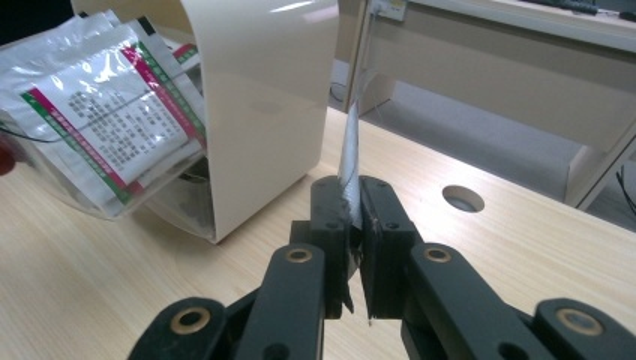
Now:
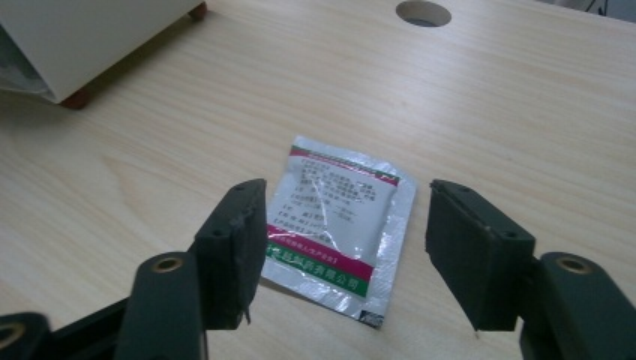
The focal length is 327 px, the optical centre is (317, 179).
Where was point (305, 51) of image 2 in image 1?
hidden
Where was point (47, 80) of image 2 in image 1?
[217, 231]
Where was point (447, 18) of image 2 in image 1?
[481, 206]
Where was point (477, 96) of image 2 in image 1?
[504, 280]
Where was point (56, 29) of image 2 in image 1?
[234, 203]
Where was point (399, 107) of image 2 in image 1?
hidden
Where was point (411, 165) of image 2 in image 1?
hidden
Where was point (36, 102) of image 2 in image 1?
[191, 234]
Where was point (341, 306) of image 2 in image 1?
out of view
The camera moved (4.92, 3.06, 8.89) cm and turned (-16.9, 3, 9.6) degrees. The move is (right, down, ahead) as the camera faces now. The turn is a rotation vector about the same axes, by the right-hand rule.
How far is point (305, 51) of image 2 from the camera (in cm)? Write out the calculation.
Match in image 1: hidden, so can't triangulate
Depth by eye: about 24.5 cm
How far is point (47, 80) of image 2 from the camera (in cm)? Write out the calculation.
Match in image 1: (217, 231)
Lens distortion: small
With the camera's turn undone = (217, 231) rotated by (16.9, -3, -9.6) degrees = (201, 152)
Parallax in x = 201 - 47 = 154 px
Pixels from centre = 201 - 317 = -116 px
Depth = (focal length * move right - pixels from centre * move ahead) / parallax = (327 * 4.92 - (-116) * 8.89) / 154 = (1608.84 - (-1031.24)) / 154 = 2640.08 / 154 = 17.1 cm
